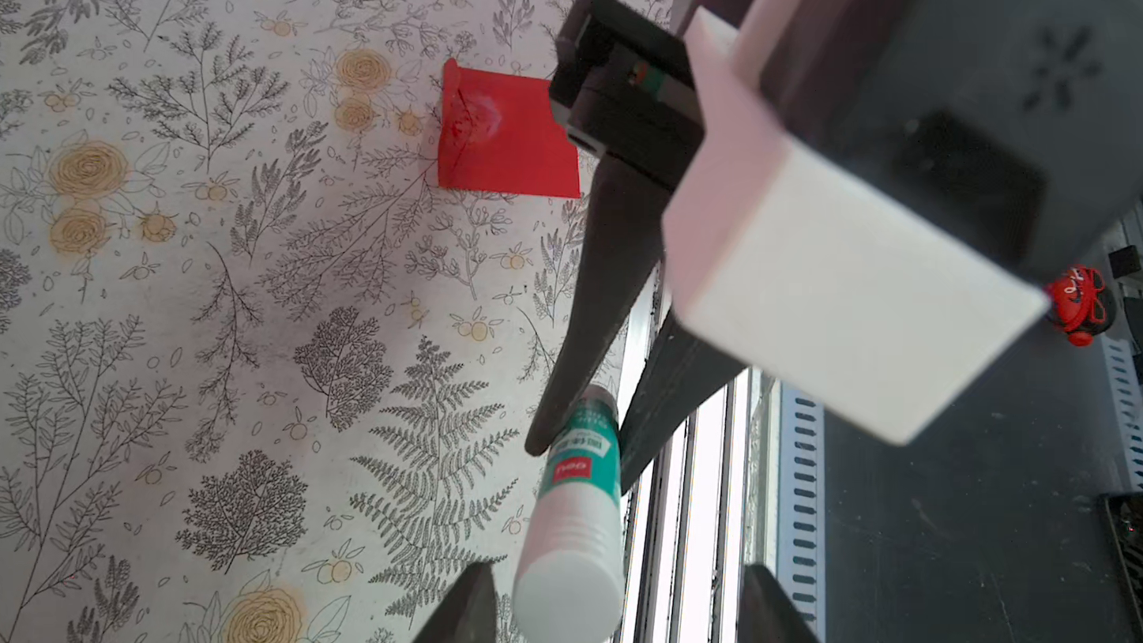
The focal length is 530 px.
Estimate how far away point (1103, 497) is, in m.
0.470
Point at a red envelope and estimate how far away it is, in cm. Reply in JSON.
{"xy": [505, 147], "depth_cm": 43.2}
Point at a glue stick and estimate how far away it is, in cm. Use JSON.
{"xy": [568, 581], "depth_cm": 9.6}
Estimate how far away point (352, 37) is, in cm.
43.0
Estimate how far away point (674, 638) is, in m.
0.340
